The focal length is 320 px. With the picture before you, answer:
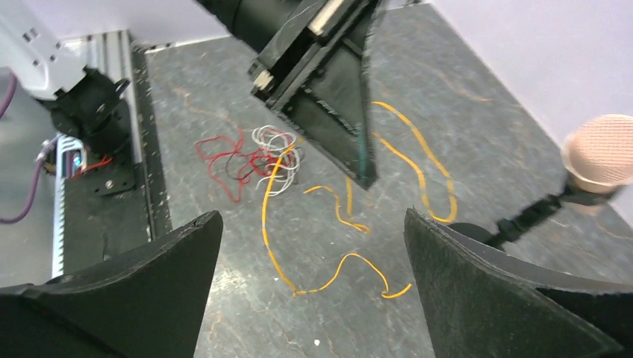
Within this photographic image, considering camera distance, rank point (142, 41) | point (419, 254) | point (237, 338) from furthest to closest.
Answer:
point (142, 41) > point (237, 338) > point (419, 254)

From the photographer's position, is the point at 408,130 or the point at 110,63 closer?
the point at 408,130

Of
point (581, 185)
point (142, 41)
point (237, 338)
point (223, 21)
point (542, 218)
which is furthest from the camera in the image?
point (142, 41)

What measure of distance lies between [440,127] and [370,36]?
468mm

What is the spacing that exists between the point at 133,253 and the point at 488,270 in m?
0.098

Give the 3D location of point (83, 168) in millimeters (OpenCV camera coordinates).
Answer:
(-368, -18, 510)

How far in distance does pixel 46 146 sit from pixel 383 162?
22.36 inches

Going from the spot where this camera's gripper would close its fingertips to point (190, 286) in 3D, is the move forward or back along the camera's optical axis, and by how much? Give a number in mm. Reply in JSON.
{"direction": "back", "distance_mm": 38}

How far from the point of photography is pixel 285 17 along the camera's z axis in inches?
7.41

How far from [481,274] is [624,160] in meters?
0.212

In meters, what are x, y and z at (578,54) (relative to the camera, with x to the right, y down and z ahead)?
(0.449, -0.214, 0.544)

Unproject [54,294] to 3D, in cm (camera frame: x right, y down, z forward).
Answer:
(-4.5, 2.0, 5.5)

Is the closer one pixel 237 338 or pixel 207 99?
pixel 237 338

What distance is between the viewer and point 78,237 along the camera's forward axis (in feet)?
1.506

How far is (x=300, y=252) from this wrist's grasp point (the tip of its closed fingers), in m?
0.339

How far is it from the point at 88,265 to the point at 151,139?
227 millimetres

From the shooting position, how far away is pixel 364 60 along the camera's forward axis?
0.656 feet

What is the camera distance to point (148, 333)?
0.277 feet

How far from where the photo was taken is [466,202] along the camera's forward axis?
21.07 inches

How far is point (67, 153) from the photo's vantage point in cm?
53.4

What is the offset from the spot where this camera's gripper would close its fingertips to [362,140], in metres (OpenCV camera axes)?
(0.032, -0.043, 0.062)

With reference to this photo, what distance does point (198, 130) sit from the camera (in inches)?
22.65

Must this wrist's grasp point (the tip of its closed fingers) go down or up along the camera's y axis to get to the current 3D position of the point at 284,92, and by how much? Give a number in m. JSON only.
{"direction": "up", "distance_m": 0.070}

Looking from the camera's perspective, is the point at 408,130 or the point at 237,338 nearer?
the point at 237,338

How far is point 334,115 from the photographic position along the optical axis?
0.685ft

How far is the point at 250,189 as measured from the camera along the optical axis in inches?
20.57

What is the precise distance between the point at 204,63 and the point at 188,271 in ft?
2.119
